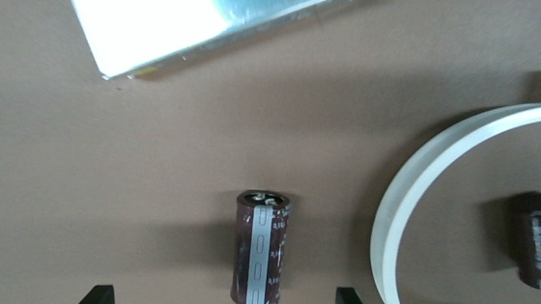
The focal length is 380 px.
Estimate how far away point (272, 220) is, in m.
0.20
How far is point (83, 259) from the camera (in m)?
0.23
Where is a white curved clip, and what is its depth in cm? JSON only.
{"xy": [450, 145], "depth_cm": 18.6}
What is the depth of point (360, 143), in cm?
21.0
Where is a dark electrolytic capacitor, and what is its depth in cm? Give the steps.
Pixel: (263, 210)
Edge pixels: (235, 249), (282, 252)
Span in pixels = √((282 - 235)² + (252 - 249)²) = 47 px
Actual span ≈ 2.5 cm
Distance = focal length · actual span / span in pixels = 380 · 2.5 / 47 = 20.2 cm
